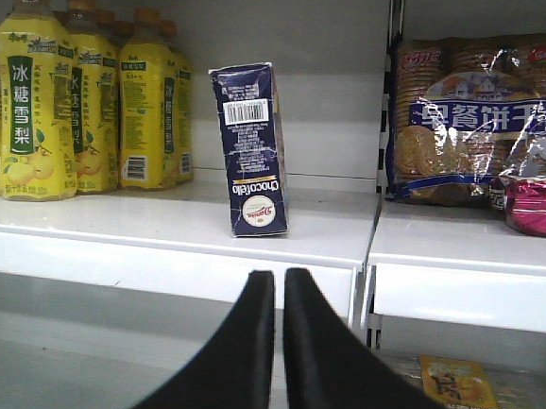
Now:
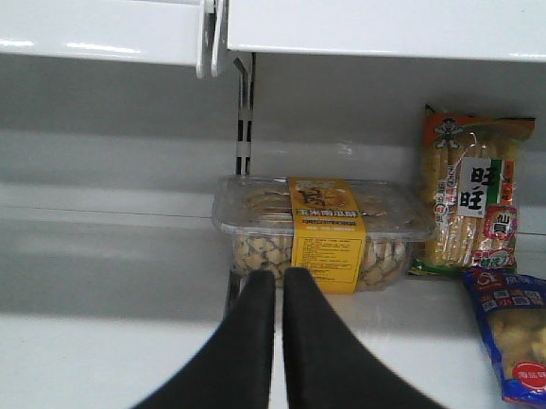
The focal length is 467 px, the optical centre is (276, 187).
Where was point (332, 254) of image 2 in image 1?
out of view
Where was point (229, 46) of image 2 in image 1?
[375, 311]
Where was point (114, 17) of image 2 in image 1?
hidden
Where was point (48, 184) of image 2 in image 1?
[198, 341]
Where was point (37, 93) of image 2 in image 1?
hidden
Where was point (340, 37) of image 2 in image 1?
[472, 311]
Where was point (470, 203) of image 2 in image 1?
out of view
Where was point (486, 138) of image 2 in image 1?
out of view
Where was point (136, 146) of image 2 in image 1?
hidden
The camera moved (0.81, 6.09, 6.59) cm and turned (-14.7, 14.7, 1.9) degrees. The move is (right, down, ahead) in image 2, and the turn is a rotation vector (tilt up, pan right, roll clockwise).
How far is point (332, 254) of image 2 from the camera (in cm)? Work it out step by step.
Match in image 1: out of view, so can't triangulate
Depth by eye ≈ 48.2 cm
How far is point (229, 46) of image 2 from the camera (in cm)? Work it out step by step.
Match in image 1: (375, 311)
Lens distortion: small
Corrected for the turn = (375, 311) rotated by (14.7, -14.7, -1.9) degrees = (254, 185)
Parallax in y = 185 - 46 = 139 px
Pixels from centre = 185 - 187 = -2 px
Depth = (focal length · move down - pixels from centre · move ahead) / parallax = (467 · 6.09 - (-2) · 6.59) / 139 = (2844.03 - (-13.18)) / 139 = 2857.21 / 139 = 20.6 cm
